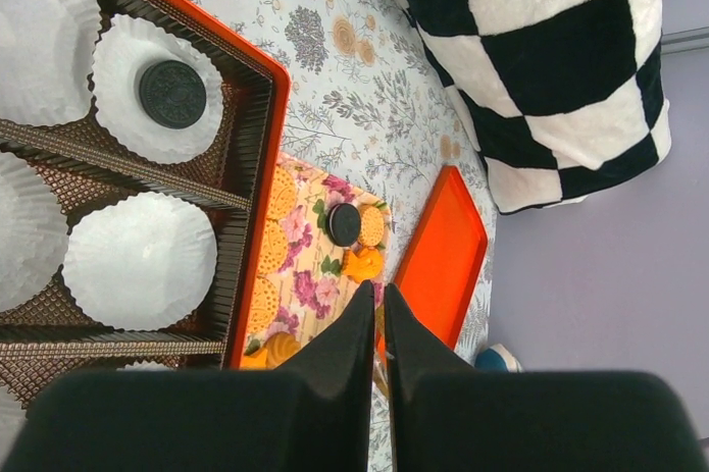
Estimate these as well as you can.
Hey, how wide's the black cookie at pixel column 172, row 94? In cm, please. Tell me briefly.
I'd say 4.5 centimeters.

Which of the orange cookie at pixel column 370, row 237 and the golden cookie at pixel column 274, row 242 is at the greater distance from the camera? Tell me briefly.
The orange cookie, I'd say.

Could you estimate how far the black cookie at pixel column 172, row 94 is from the camera? In cm, please. Tell me briefly.
Roughly 30.3 centimeters.

